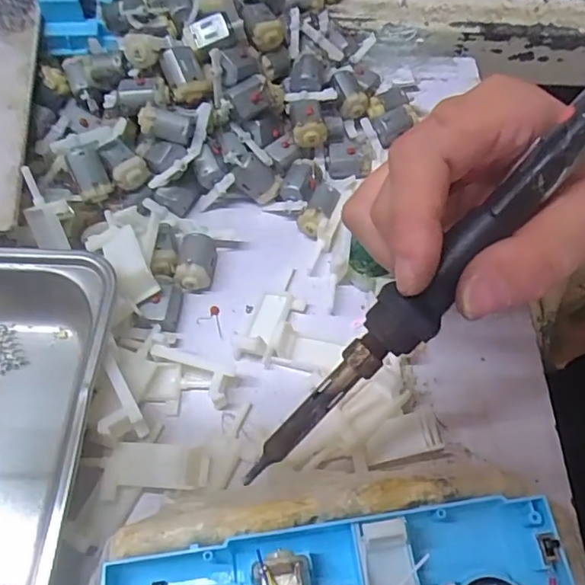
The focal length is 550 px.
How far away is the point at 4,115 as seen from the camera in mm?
294

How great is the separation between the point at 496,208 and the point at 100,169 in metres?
0.205

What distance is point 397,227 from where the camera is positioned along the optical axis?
0.167 meters

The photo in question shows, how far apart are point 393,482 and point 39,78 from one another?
288 millimetres

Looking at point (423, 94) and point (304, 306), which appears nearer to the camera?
point (304, 306)

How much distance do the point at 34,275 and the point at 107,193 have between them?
0.060 metres

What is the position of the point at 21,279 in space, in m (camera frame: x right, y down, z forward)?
(-0.127, -0.006, 0.262)

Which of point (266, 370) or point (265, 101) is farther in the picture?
point (265, 101)

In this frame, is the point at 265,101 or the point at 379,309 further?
the point at 265,101

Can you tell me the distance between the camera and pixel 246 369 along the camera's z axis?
0.274 meters

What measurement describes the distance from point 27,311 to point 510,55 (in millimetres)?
370

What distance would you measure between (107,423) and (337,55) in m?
0.264

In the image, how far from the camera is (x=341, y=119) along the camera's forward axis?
33.9 centimetres

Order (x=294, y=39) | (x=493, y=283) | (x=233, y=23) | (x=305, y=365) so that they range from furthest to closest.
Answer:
(x=294, y=39) → (x=233, y=23) → (x=305, y=365) → (x=493, y=283)

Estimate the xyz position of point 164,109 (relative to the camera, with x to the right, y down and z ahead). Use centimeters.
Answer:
(-6.8, -9.8, 29.6)

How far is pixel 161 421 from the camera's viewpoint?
0.262 metres

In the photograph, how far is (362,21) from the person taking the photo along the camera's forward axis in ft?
1.266

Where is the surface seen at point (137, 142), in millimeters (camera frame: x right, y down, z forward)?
(-90, -87, 321)

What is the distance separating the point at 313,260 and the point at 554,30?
0.261 metres

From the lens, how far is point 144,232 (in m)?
0.289

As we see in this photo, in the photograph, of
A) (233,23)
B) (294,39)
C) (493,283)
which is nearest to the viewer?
(493,283)

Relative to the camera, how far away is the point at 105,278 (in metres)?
0.251

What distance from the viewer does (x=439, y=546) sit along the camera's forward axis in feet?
0.679
